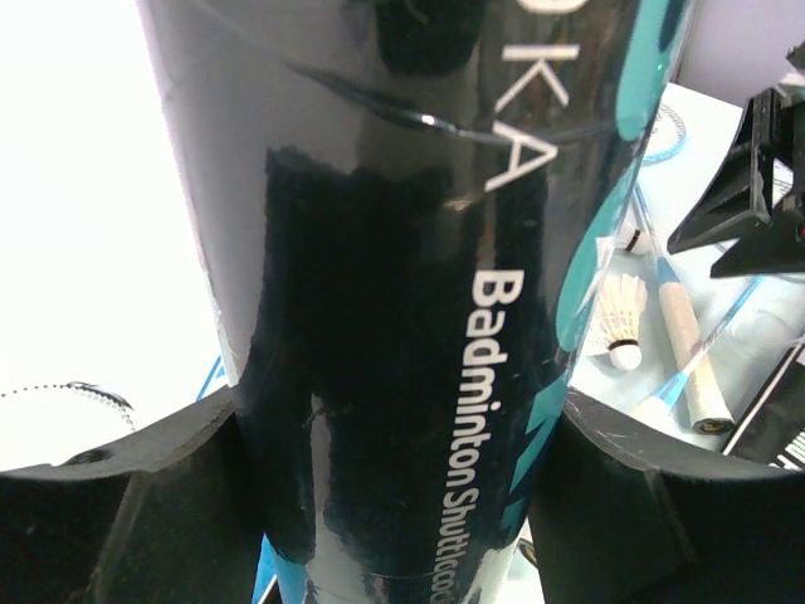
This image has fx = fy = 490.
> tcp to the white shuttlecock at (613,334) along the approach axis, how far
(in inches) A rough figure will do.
Approximately 8 in.
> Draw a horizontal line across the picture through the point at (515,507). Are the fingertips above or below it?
Above.
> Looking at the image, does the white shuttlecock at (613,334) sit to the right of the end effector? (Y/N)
Y
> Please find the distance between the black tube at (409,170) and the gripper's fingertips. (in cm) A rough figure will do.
roughly 10 cm
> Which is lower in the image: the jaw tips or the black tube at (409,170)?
The jaw tips.
